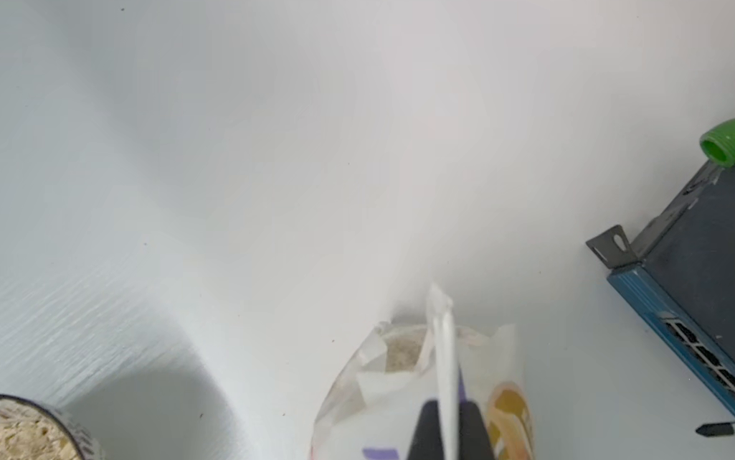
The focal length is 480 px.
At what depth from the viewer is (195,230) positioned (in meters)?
0.31

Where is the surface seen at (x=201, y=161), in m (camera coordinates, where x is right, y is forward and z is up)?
(-0.100, 0.317, 0.042)

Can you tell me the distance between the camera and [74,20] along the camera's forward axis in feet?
1.14

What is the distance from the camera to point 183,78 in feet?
1.08

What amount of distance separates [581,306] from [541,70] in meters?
0.14

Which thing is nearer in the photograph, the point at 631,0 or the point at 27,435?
the point at 27,435

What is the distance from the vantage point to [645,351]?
0.26 meters

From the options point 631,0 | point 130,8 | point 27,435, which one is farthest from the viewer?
point 130,8

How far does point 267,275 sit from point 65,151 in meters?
0.15

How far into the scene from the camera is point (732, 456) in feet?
0.81

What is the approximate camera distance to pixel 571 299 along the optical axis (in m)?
0.27

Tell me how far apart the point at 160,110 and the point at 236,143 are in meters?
0.06

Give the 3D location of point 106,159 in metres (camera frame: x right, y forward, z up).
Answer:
(-0.157, 0.326, 0.044)

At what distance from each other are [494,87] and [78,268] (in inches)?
10.49

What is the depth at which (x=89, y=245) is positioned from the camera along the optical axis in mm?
317

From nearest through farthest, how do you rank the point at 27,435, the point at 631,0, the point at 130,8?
1. the point at 27,435
2. the point at 631,0
3. the point at 130,8

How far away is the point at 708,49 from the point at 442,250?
0.733 ft

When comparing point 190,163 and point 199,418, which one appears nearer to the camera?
point 199,418

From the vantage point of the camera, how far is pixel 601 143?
0.28 metres

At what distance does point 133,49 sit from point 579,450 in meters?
0.35

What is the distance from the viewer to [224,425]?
0.29 meters

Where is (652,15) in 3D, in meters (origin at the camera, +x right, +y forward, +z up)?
(0.198, 0.293, 0.138)

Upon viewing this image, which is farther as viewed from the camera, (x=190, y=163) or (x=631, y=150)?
(x=190, y=163)
